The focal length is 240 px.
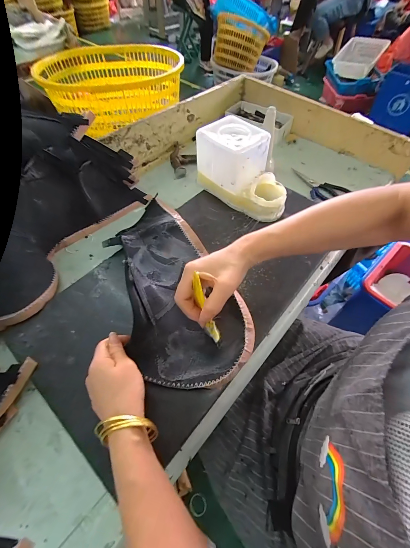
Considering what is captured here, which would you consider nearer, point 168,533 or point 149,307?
point 168,533

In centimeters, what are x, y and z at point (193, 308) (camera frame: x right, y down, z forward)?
(-1.5, 4.3, 30.2)

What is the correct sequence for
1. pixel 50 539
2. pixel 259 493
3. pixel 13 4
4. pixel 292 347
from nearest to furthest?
pixel 50 539, pixel 259 493, pixel 292 347, pixel 13 4

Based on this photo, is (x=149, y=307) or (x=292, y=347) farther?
(x=292, y=347)

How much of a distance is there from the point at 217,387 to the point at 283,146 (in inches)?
26.46

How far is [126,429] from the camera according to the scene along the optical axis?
239mm

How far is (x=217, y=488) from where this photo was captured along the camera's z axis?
387 millimetres

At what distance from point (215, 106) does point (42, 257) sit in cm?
67.6

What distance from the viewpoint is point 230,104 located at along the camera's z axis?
791 millimetres

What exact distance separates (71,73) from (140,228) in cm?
124.6

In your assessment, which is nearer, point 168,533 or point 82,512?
point 168,533

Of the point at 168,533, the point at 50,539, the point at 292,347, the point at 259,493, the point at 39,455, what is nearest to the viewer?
the point at 168,533

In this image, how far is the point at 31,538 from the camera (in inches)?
10.70

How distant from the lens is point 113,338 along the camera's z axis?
1.043ft

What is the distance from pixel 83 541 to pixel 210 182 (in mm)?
574

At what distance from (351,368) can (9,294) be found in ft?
1.516

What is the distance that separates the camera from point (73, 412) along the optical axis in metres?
0.316

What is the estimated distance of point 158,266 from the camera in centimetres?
43.6

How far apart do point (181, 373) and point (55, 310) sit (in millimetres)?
229

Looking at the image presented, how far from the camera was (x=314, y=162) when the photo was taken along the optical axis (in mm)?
670

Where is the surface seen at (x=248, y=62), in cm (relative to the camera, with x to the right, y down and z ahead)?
(38.9, -189.1, 218.1)

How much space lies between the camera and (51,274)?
0.422 metres

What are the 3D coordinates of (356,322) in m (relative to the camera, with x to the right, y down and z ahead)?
(0.653, 0.209, 1.052)
